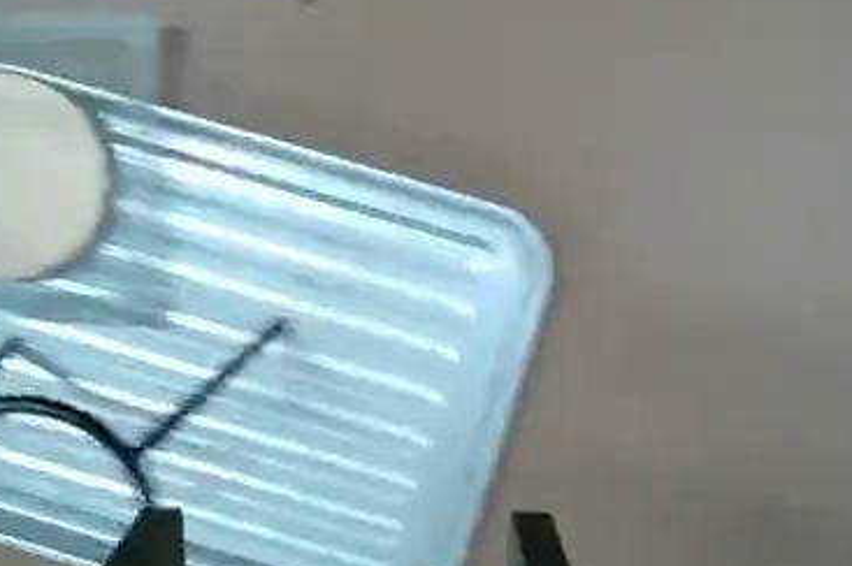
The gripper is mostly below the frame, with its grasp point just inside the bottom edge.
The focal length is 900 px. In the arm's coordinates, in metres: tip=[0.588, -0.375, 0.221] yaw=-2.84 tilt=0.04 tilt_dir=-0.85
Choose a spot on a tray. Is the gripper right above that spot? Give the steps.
Tray: at (372, 386)
Going straight down, the gripper lands at: (394, 329)
Error right in the picture ~ -0.010 m
Error up in the picture ~ -0.024 m
Picture right, in the arm's axes = (cos(yaw), sin(yaw)) = (cos(-2.84), sin(-2.84)) = (-0.955, -0.297)
Picture up, in the arm's axes = (-sin(yaw), cos(yaw)) = (0.297, -0.955)
Move = error right * picture right + error up * picture up = -0.010 * (-0.955, -0.297) + (-0.024) * (0.297, -0.955) = (0.002, 0.026) m
New position = tip + move = (0.588, -0.375) + (0.002, 0.026) = (0.590, -0.349) m
Length of the move = sqrt(0.002**2 + 0.026**2) = 0.026 m
Lined up (within 0.02 m)? 0.026 >= 0.02, so no
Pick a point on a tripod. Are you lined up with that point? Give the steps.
Tripod: at (24, 404)
Going straight down, the gripper lands at: (394, 329)
Error right in the picture ~ -0.159 m
Error up in the picture ~ -0.033 m
Picture right, in the arm's axes = (cos(yaw), sin(yaw)) = (cos(-2.84), sin(-2.84)) = (-0.955, -0.297)
Picture up, in the arm's axes = (-sin(yaw), cos(yaw)) = (0.297, -0.955)
Move = error right * picture right + error up * picture up = -0.159 * (-0.955, -0.297) + (-0.033) * (0.297, -0.955) = (0.142, 0.079) m
New position = tip + move = (0.588, -0.375) + (0.142, 0.079) = (0.730, -0.296) m
Length of the move = sqrt(0.142**2 + 0.079**2) = 0.162 m
Lined up (within 0.02 m)? 0.162 >= 0.02, so no
